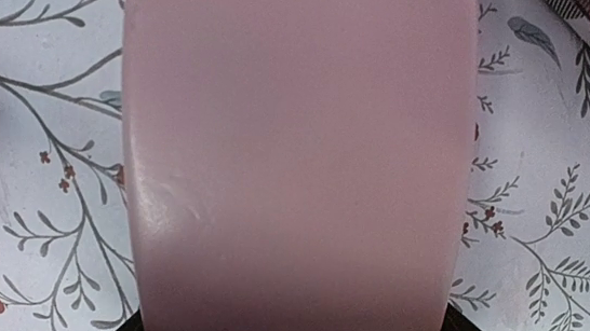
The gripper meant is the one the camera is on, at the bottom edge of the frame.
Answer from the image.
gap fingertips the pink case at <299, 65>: 0.071 metres
